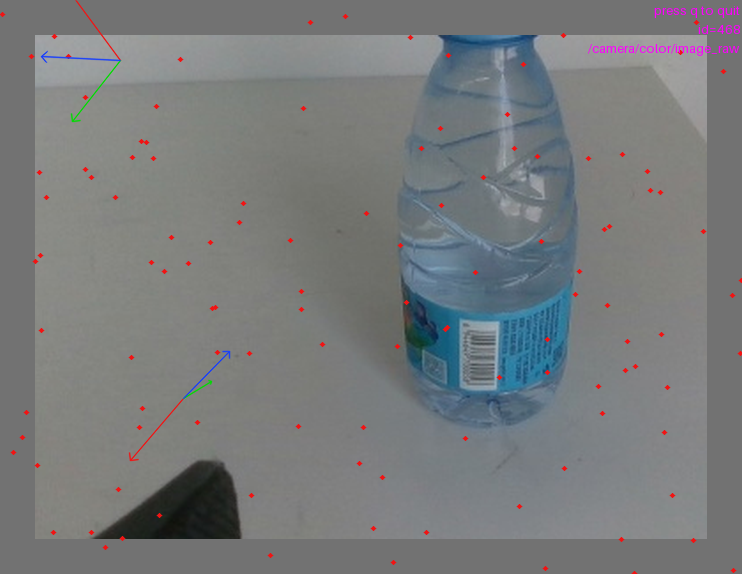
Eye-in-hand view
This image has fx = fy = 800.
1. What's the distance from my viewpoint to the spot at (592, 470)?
It's about 298mm away.
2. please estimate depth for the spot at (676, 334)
Estimated at 360mm.
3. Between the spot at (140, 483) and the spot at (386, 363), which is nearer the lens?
The spot at (140, 483), I think.
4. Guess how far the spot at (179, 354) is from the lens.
Looks like 365mm.
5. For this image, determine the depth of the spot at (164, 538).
The spot at (164, 538) sits about 93mm away.
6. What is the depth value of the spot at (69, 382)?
Approximately 354mm.
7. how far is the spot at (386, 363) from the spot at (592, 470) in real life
Close to 103mm.
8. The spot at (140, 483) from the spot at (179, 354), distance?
Roughly 74mm in a straight line.
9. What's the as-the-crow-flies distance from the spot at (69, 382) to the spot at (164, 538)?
Roughly 281mm in a straight line.
